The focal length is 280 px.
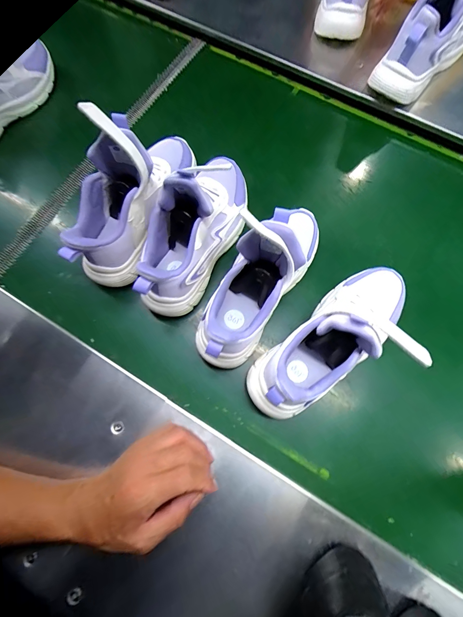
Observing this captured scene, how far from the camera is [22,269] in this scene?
0.423m

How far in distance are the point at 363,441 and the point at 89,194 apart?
1.881ft

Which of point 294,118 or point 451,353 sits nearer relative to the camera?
point 451,353

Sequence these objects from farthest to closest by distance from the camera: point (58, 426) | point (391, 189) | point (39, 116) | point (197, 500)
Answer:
point (39, 116) → point (391, 189) → point (58, 426) → point (197, 500)

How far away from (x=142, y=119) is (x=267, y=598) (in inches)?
27.33

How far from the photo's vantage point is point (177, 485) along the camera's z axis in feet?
0.857

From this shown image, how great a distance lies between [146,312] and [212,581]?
1.078 feet

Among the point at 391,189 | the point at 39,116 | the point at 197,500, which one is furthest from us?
the point at 39,116

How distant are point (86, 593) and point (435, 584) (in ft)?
1.204

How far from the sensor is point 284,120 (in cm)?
51.1

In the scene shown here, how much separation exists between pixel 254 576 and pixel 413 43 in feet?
2.254

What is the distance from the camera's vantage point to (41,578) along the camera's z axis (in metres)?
0.302

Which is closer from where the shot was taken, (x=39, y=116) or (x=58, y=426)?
(x=58, y=426)

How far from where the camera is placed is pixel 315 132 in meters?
0.504

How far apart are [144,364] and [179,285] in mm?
139

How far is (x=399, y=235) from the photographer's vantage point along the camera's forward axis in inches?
17.60

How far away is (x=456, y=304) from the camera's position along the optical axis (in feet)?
1.504

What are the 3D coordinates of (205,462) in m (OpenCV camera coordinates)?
(-0.027, 0.159, 0.295)

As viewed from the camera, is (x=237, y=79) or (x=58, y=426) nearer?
(x=58, y=426)

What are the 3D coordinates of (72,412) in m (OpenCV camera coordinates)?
(-0.192, 0.126, 0.342)

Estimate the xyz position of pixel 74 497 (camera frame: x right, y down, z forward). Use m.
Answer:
(-0.155, 0.187, 0.281)

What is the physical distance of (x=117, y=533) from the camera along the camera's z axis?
25.3 cm

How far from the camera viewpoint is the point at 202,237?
34.2cm
